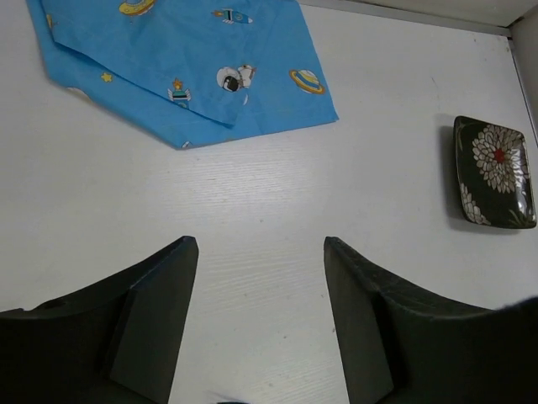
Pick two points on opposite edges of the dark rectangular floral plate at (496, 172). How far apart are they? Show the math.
Physical size ≈ 19.4 cm
Opposite edges: (486, 122), (500, 227)
Size in the image = sqrt((500 - 486)^2 + (227 - 122)^2) = 106 px
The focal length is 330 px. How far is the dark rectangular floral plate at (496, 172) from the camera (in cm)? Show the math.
Depth = focal length * physical size / size in the image = 330 * 19.4 / 106 = 60.4 cm
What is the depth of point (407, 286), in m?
0.088
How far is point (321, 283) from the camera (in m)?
0.440
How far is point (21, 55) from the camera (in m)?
0.353
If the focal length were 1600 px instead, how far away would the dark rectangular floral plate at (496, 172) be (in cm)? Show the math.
Depth = focal length * physical size / size in the image = 1600 * 19.4 / 106 = 292.8 cm
